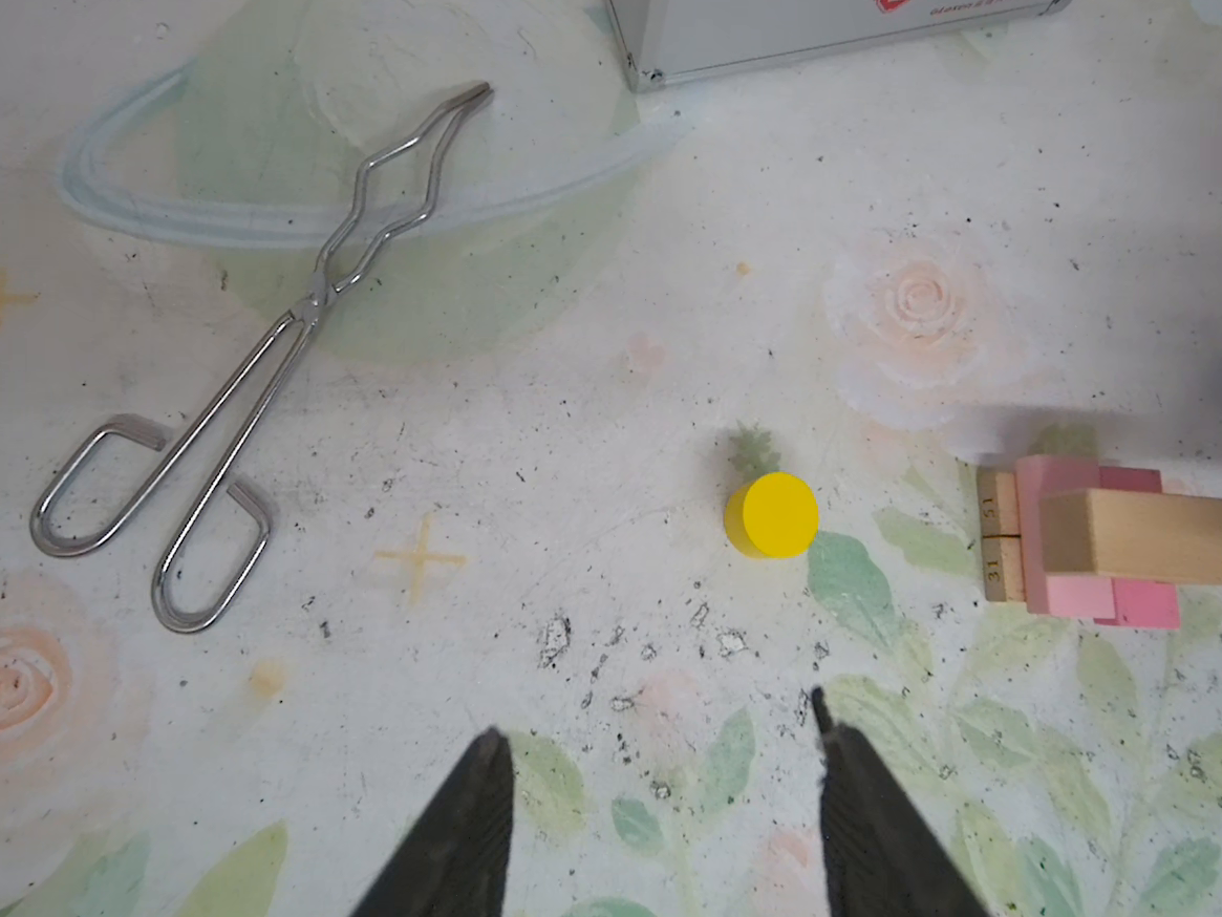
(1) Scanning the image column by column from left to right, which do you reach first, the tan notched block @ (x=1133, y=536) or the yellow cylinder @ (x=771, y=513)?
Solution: the yellow cylinder
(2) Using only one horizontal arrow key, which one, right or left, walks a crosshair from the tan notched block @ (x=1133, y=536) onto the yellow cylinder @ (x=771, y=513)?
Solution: left
